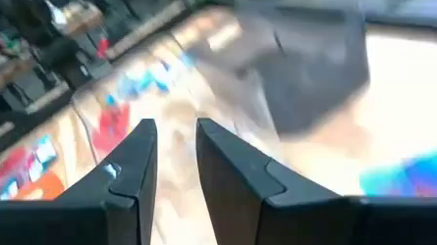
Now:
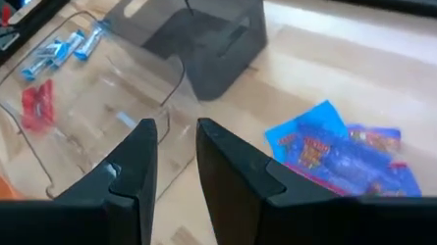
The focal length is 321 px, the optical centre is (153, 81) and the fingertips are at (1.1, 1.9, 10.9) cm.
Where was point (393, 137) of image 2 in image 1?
out of view
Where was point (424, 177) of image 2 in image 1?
out of view
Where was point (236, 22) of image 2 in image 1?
[329, 55]
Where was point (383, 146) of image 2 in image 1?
out of view
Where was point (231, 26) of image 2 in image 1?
[322, 59]
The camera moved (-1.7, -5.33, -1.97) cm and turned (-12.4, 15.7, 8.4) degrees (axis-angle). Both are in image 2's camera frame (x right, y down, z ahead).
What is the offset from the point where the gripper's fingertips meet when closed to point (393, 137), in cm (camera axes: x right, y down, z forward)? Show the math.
Same point in image 1: out of view, so can't triangulate
Estimated depth ≈ 25.4 cm
Right of the camera ≈ 19.3 cm
Down from the camera ≈ 4.5 cm
From the fingertips = (right, down, depth) − fingertips = (19.3, 4.5, 25.4) − (1.1, 1.9, 10.9) = (18.2, 2.6, 14.5) cm
Between the fingers? no
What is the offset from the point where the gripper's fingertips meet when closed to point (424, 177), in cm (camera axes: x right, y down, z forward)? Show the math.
Same point in image 1: out of view, so can't triangulate
Estimated depth ≈ 23.7 cm
Right of the camera ≈ 20.3 cm
Down from the camera ≈ 7.2 cm
From the fingertips = (right, down, depth) − fingertips = (20.3, 7.2, 23.7) − (1.1, 1.9, 10.9) = (19.2, 5.3, 12.8) cm
Between the fingers? no
